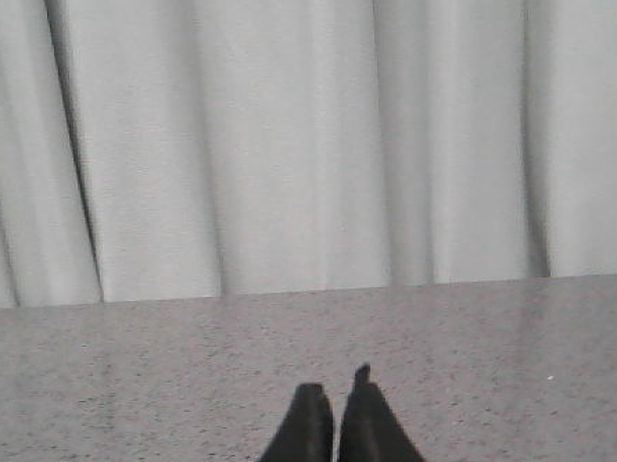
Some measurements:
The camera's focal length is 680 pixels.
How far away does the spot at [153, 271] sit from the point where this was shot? Roughly 61.9 cm from the viewpoint.
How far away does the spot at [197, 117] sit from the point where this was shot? Roughly 60.3 cm from the viewpoint.
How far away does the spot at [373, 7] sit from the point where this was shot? Roughly 58.9 cm from the viewpoint.
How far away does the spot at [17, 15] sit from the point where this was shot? Roughly 55.4 cm from the viewpoint.
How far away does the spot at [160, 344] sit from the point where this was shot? Roughly 52.8 cm from the viewpoint.
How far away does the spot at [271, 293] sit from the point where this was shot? Roughly 65.6 cm from the viewpoint.
